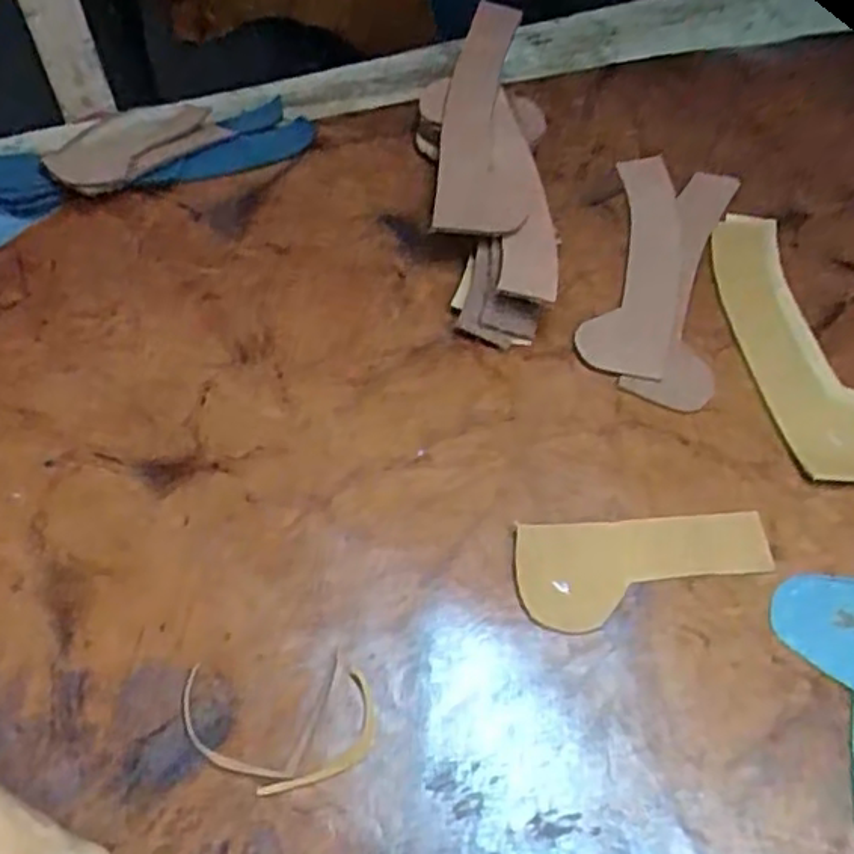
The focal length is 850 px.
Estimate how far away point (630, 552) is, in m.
0.404
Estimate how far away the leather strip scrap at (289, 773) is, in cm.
36.2
